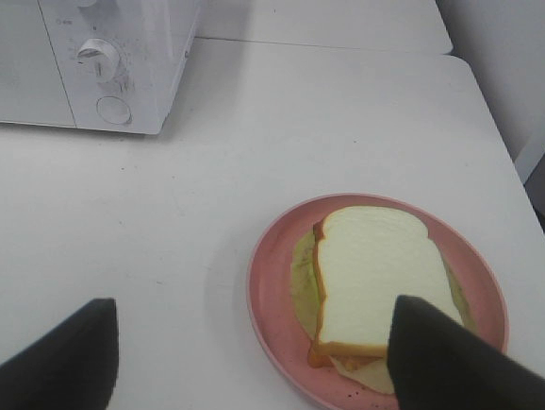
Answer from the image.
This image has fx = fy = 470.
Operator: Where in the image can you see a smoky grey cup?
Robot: I don't see a smoky grey cup.
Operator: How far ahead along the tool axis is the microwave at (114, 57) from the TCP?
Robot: Around 368 millimetres forward.
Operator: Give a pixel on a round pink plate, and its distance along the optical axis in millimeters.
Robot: (268, 283), 404 millimetres
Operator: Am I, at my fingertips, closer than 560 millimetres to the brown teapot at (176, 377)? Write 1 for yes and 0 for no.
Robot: No brown teapot in view, so I can't say.
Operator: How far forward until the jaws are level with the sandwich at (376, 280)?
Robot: It's 211 millimetres.
